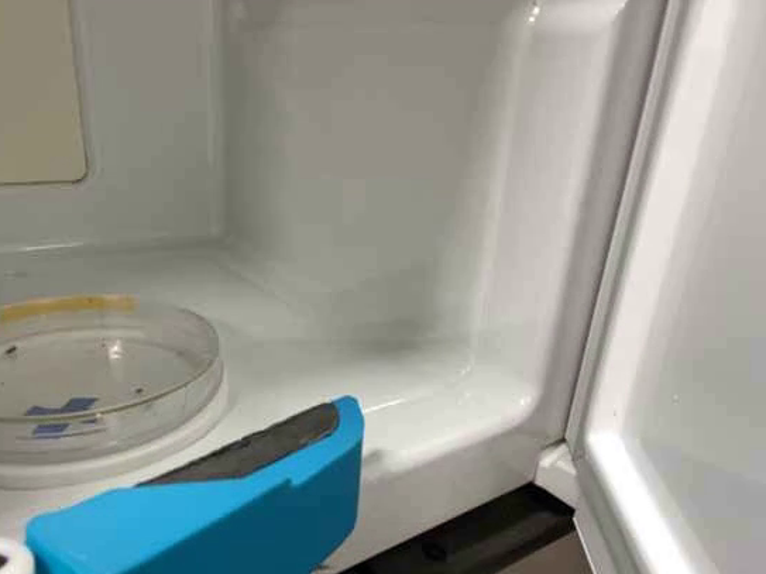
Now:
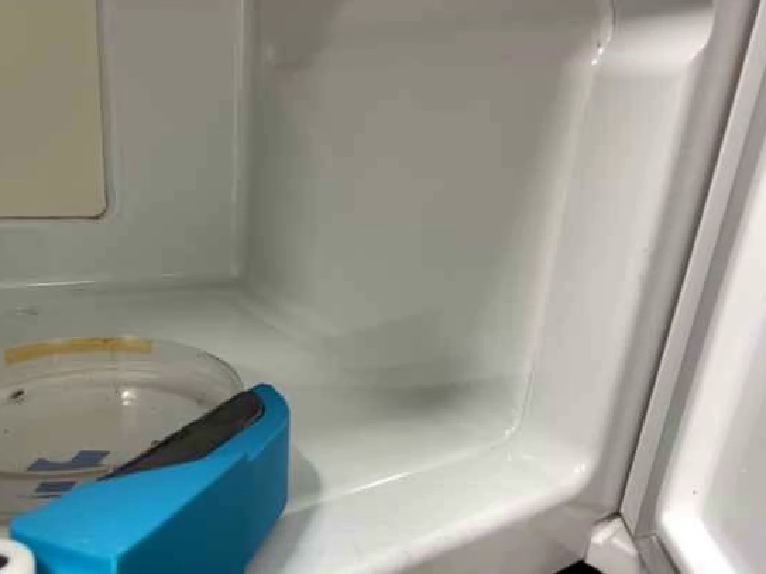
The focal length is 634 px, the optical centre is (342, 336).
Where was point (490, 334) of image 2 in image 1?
[447, 282]
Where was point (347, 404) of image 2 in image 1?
[320, 351]
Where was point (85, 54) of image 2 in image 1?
[57, 21]
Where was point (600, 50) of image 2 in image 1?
[536, 8]
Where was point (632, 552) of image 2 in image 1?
[574, 472]
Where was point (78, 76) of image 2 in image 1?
[52, 44]
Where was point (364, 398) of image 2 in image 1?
[336, 345]
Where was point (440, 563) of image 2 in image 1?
[396, 484]
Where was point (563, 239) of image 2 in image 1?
[508, 190]
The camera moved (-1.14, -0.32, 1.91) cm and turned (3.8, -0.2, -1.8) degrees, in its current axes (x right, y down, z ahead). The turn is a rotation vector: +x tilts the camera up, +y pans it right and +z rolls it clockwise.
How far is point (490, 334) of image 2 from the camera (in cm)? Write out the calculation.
In image 1: (447, 282)
Lens distortion: small
Without the rotation = (447, 282) rotated by (-3.8, 0.2, 1.8) degrees = (450, 327)
Shift in x = 450 - 490 = -40 px
Pixels from centre = 450 - 342 = 108 px
Depth = (focal length * move right - pixels from centre * move ahead) / shift = (634 * (-1.14) - 108 * 1.91) / (-40) = (-722.76 - 206.28) / (-40) = -929.04 / (-40) = 23.2 cm
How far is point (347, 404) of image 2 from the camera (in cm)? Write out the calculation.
In image 1: (320, 351)
Lens distortion: small
Without the rotation = (320, 351) rotated by (-3.8, 0.2, 1.8) degrees = (321, 393)
Shift in x = 321 - 347 = -26 px
Pixels from centre = 321 - 342 = -21 px
Depth = (focal length * move right - pixels from centre * move ahead) / shift = (634 * (-1.14) - (-21) * 1.91) / (-26) = (-722.76 - (-40.11)) / (-26) = -682.65 / (-26) = 26.3 cm
